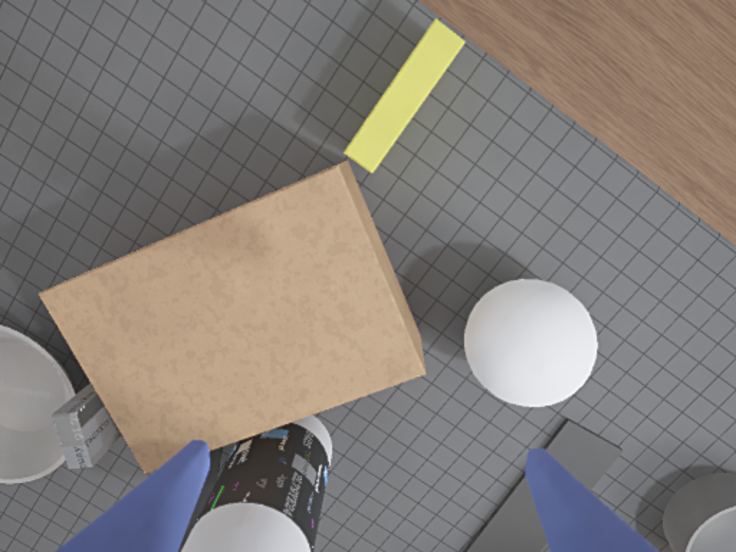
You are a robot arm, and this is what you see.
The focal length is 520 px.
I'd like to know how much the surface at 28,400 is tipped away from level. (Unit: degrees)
0°
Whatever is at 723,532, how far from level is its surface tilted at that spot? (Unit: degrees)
0°
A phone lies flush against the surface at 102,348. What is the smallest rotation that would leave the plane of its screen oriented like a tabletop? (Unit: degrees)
0°
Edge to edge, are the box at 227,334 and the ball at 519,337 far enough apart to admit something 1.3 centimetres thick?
Yes
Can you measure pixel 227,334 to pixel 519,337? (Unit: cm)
12.1 centimetres
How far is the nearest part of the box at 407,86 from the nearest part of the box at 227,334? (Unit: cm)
0.4 centimetres
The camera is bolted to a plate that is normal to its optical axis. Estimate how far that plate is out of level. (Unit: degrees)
15°
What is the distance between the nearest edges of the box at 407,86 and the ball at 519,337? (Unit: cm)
7.4 centimetres
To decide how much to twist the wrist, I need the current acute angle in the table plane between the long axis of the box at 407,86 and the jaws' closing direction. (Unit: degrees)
55°
